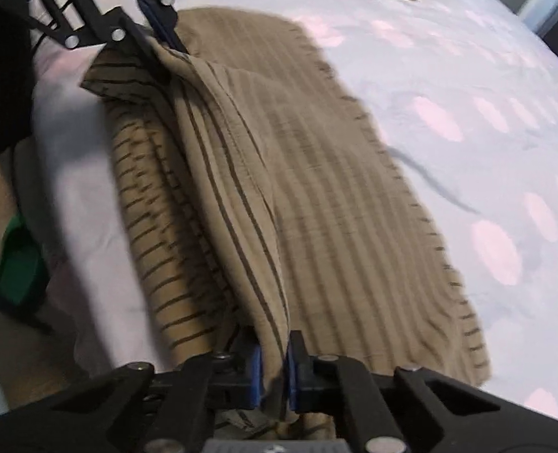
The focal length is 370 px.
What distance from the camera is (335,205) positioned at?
206 millimetres

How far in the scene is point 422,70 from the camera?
446 mm

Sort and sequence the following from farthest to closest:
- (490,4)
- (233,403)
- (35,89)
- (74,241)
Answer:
(490,4)
(35,89)
(74,241)
(233,403)

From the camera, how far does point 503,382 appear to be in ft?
0.82

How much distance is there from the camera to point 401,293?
7.67 inches

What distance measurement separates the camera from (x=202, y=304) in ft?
0.59

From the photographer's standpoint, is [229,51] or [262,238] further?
[229,51]

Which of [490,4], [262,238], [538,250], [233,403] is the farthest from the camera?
[490,4]

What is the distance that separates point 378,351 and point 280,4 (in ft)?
1.39

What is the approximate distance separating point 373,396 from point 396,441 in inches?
0.70

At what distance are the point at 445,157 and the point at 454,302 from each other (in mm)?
202

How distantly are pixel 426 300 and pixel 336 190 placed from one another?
0.268ft

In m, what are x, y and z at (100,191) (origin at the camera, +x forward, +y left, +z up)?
(0.224, 0.116, 0.024)

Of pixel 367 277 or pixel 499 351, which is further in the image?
pixel 499 351

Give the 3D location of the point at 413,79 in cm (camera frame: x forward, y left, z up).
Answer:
(42.3, -16.7, 18.6)

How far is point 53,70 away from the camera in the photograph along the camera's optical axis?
256 millimetres

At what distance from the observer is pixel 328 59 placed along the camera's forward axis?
0.38m

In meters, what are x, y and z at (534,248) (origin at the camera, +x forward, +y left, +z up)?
(0.348, -0.284, -0.020)

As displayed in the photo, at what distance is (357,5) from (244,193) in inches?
19.13

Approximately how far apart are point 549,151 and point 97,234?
640mm

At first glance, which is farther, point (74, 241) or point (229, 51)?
point (229, 51)

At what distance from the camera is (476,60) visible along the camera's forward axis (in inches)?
21.96

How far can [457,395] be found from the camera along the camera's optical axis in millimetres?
70
